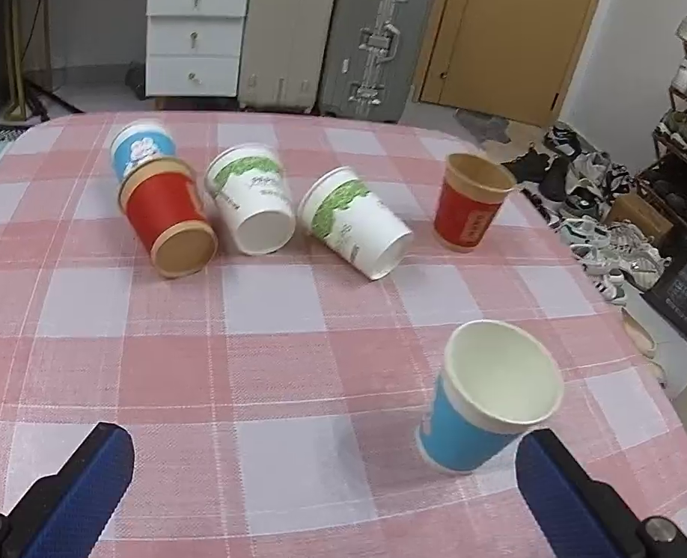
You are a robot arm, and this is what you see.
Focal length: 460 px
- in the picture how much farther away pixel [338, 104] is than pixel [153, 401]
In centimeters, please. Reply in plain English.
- The distance from the camera to pixel [338, 104] exceeds that to pixel [153, 401] by 143 centimeters.
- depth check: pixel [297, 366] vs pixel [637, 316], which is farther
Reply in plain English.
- Checking pixel [297, 366] against pixel [637, 316], the farther from the camera turns out to be pixel [637, 316].
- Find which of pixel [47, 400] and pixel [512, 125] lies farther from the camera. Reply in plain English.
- Checking pixel [47, 400] against pixel [512, 125], the farther from the camera turns out to be pixel [512, 125].
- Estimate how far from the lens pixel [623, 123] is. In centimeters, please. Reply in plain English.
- Seen from the camera, pixel [623, 123] lies at a depth of 206 centimeters.
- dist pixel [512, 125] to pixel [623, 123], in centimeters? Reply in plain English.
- From pixel [512, 125] to pixel [623, 123] it is 66 centimeters.
